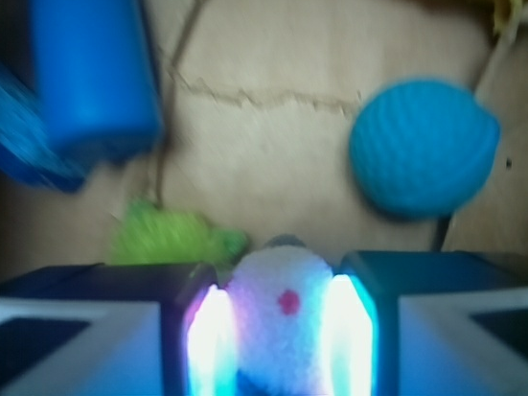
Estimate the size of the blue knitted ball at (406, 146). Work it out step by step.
Physical span ≈ 3.8 cm
Edge pixels: (351, 132), (491, 168)
Apparent span = √((491 − 351)² + (168 − 132)²) = 145 px
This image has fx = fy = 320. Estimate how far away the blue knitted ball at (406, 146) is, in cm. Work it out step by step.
Distance from the camera = focal length × physical span ÷ apparent span = 320 × 3.8 ÷ 145 = 8.4 cm
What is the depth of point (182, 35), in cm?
11.8
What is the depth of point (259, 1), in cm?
11.8
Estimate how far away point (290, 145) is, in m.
0.12
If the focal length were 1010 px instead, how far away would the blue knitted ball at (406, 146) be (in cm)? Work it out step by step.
Distance from the camera = focal length × physical span ÷ apparent span = 1010 × 3.8 ÷ 145 = 26.5 cm
